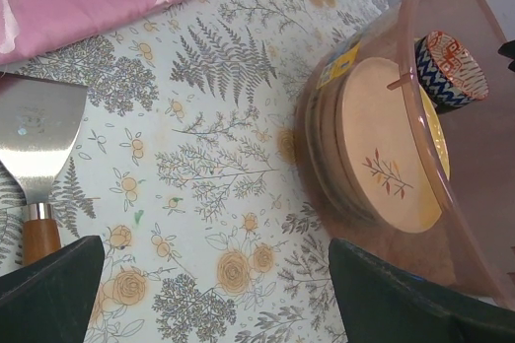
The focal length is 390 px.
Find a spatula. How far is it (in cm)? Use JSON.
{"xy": [27, 117], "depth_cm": 27.4}
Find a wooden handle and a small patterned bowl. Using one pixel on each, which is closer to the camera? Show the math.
Wooden handle: pixel (40, 234), depth ≈ 24.8 cm
Small patterned bowl: pixel (450, 74), depth ≈ 49.4 cm
Depths: 24.8 < 49.4
Closer: wooden handle
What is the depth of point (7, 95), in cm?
26.9
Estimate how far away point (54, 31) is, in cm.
28.6
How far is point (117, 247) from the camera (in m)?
0.30
